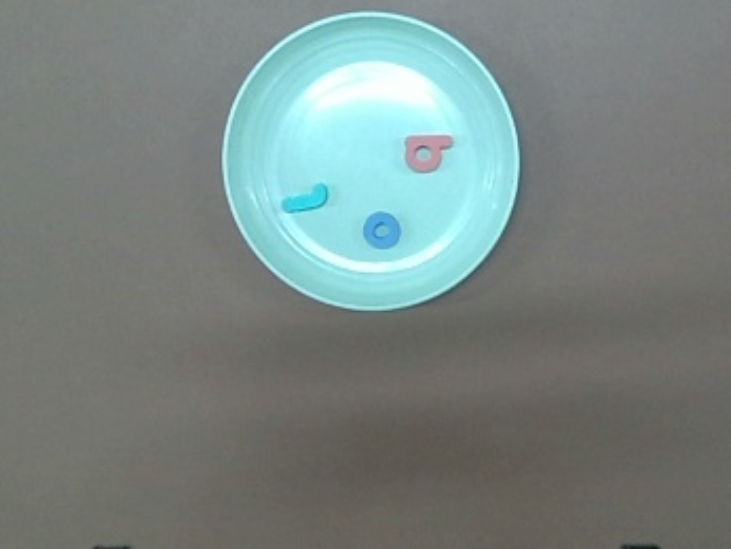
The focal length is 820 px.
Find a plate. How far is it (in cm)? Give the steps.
Location: (370, 140)
Edges: (222, 161), (518, 161)
Span in the image = 518 − 222 = 296 px
Real span ≈ 19.7 cm
Distance = focal length × real span / span in the image = 820 × 19.7 / 296 = 54.6 cm
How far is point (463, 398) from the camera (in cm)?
59.2
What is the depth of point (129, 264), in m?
0.581
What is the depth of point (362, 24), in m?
0.538
